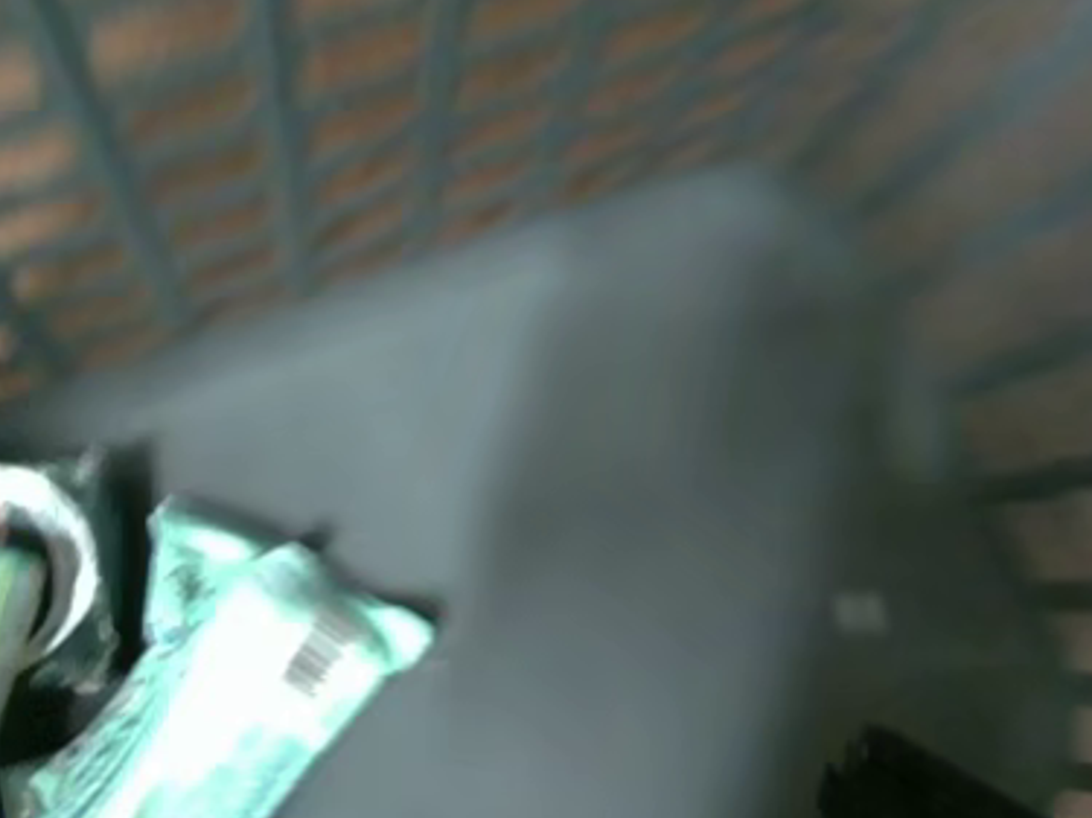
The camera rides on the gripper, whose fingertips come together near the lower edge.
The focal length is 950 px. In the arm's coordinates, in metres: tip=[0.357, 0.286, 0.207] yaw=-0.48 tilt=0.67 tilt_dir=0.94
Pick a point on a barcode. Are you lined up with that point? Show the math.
Barcode: pixel (315, 656)
Where the gripper would land, going straight down: (331, 694)
Error right in the picture: about -0.004 m
Error up in the picture: about 0.010 m
Picture right, in the arm's axes = (cos(yaw), sin(yaw)) = (cos(-0.48), sin(-0.48)) = (0.887, -0.462)
Picture up, in the arm's axes = (-sin(yaw), cos(yaw)) = (0.462, 0.887)
Move = error right * picture right + error up * picture up = -0.004 * (0.887, -0.462) + 0.010 * (0.462, 0.887) = (0.001, 0.011) m
Goal = tip + move = (0.357, 0.286) + (0.001, 0.011) = (0.358, 0.297) m
Length of the move = sqrt(0.001^2 + 0.011^2) = 0.011 m
Lined up (within 0.02 m)? 0.011 < 0.02, so yes
